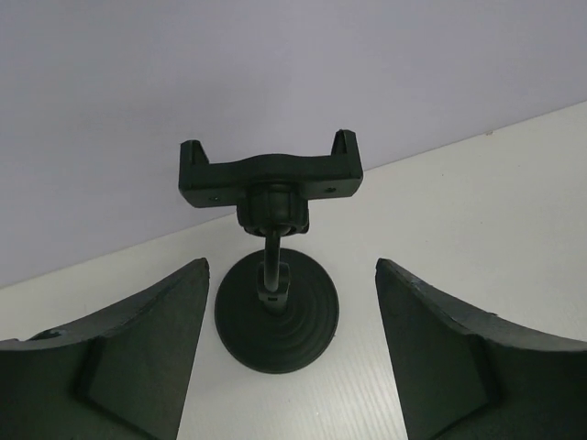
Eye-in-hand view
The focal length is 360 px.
what depth is the point at x=518, y=62 at
Use inches. Number only.

11.8

How do the point at x=443, y=195 and the point at x=304, y=314 compare, which is closer to the camera?

point at x=304, y=314

Check if the point at x=181, y=393 is closer to camera than the point at x=388, y=363. Return a boolean.

True

depth from camera for the point at x=316, y=420
Use inches. Number only.

12.0

In this picture, how far from the camera is the point at x=27, y=329, in inches? Number only.

12.9

